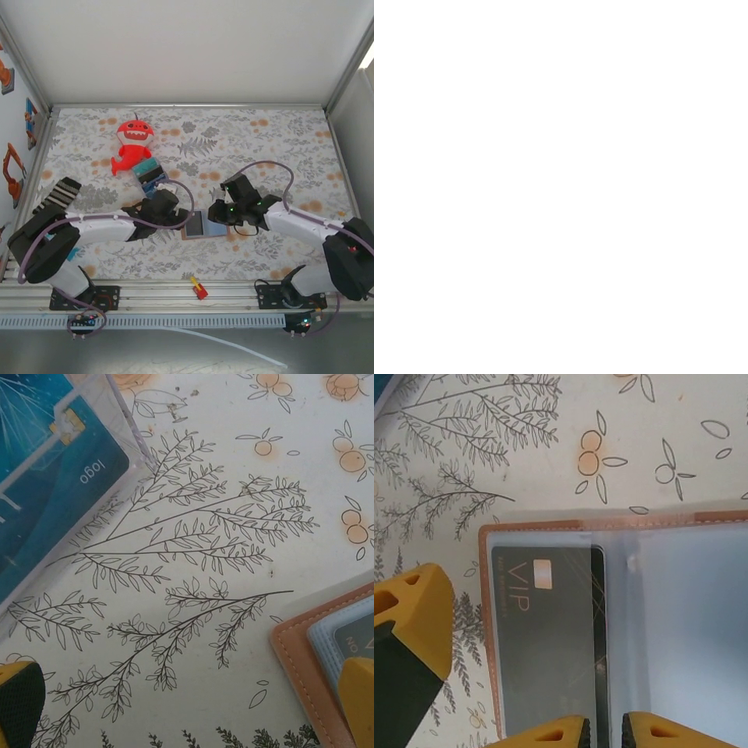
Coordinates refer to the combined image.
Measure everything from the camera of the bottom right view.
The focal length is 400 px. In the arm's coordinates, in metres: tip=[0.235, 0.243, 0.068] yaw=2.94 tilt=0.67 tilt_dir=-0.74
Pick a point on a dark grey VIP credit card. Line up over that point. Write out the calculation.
Dark grey VIP credit card: pixel (545, 650)
Going straight down, the gripper lands at: (688, 673)
Offset right in the picture ≈ -0.056 m
Offset up in the picture ≈ 0.001 m
Picture right, in the arm's axes = (cos(yaw), sin(yaw)) = (cos(2.94), sin(2.94)) = (-0.980, 0.200)
Picture up, in the arm's axes = (-sin(yaw), cos(yaw)) = (-0.200, -0.980)
Move = offset right · picture right + offset up · picture up = -0.056 · (-0.980, 0.200) + 0.001 · (-0.200, -0.980) = (0.055, -0.012) m
New position = tip + move = (0.235, 0.243) + (0.055, -0.012) = (0.290, 0.231) m
Length of the move = √(0.055² + (-0.012)²) = 0.056 m
Lined up before moving (within 0.02 m)? 0.056 ≥ 0.02, so no
